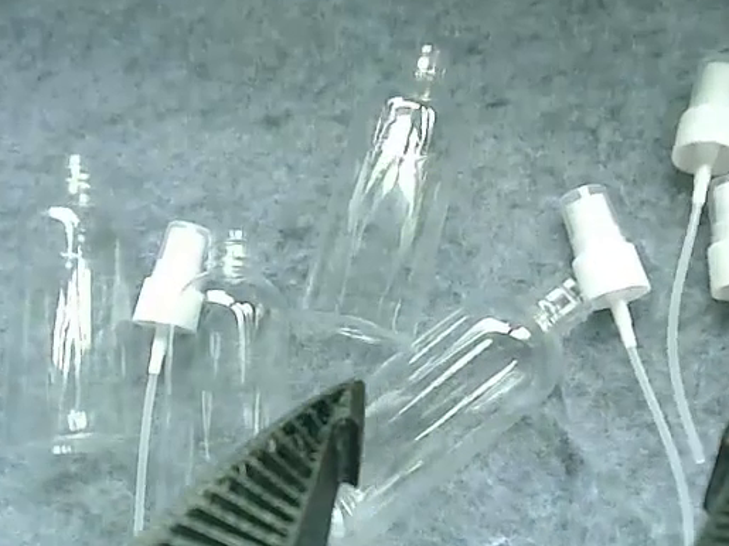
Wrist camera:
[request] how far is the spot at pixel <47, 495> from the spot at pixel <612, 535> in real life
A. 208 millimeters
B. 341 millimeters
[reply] A
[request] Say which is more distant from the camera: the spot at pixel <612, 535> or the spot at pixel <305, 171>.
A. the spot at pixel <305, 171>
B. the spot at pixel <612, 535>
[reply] A
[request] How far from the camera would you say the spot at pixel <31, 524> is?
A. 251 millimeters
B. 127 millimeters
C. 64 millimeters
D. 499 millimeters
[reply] A
